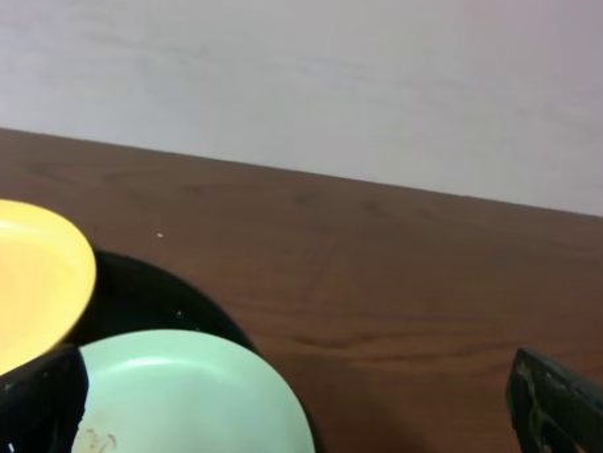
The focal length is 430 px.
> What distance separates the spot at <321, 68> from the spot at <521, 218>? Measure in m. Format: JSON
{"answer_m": 0.346}
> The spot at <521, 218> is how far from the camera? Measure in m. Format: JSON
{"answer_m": 0.603}
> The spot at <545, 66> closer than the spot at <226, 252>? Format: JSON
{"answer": false}
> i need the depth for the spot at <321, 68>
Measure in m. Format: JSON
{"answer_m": 0.551}
